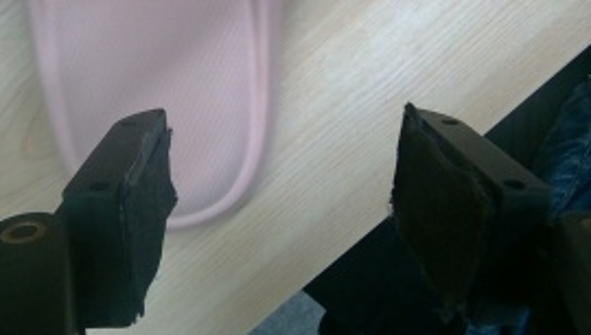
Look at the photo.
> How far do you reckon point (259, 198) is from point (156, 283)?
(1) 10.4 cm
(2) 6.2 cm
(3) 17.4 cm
(2)
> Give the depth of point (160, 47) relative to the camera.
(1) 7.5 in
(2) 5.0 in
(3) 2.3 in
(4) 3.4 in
(1)
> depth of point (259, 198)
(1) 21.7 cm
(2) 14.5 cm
(1)
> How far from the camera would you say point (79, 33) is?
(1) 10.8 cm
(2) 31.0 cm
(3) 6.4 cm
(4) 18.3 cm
(4)
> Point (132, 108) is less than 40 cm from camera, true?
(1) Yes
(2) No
(1)
